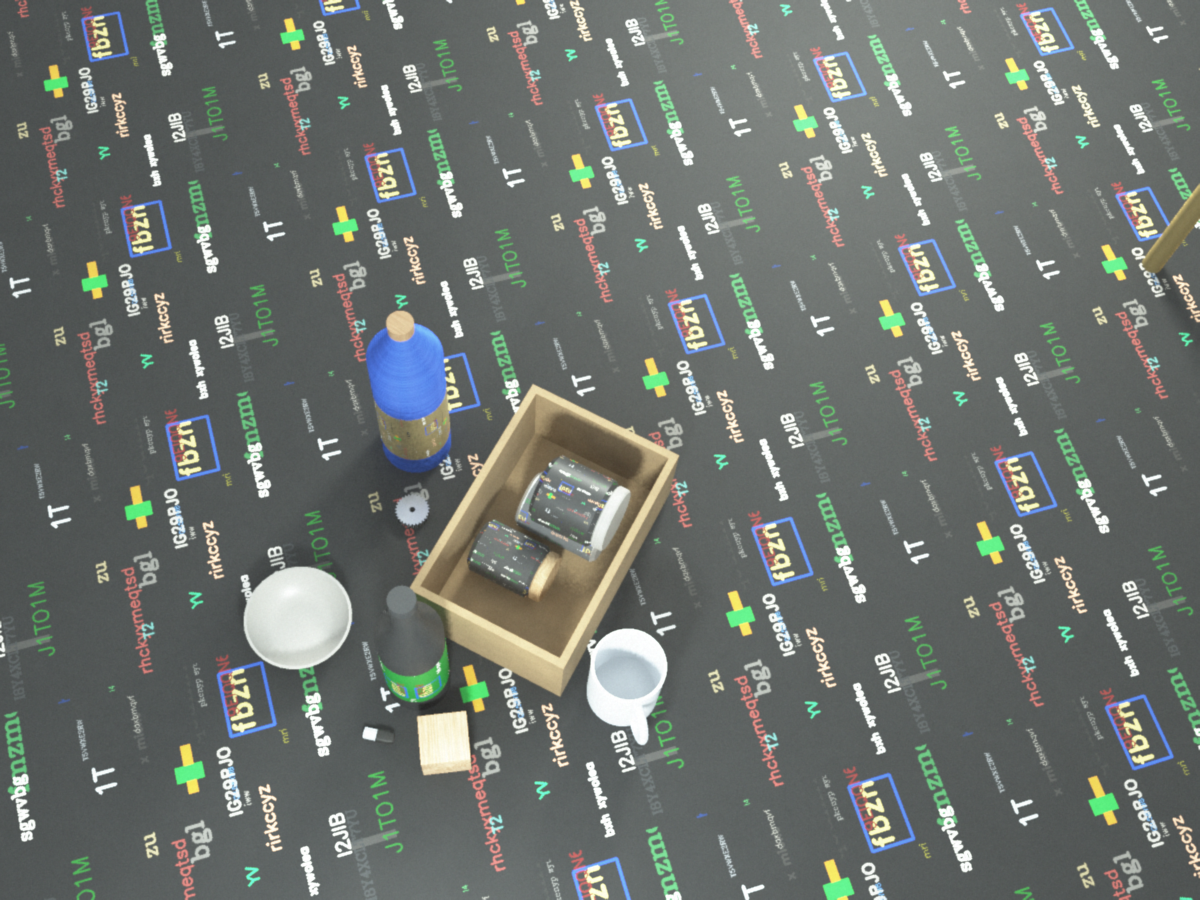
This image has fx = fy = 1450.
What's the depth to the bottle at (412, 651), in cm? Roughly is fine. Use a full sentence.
The estimated depth of the bottle at (412, 651) from the camera is 154 centimeters.
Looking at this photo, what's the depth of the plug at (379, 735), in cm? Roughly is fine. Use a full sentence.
The estimated depth of the plug at (379, 735) from the camera is 170 centimeters.
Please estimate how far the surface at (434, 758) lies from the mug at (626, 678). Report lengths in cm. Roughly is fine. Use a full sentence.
The actual distance between the surface at (434, 758) and the mug at (626, 678) is close to 25 centimeters.
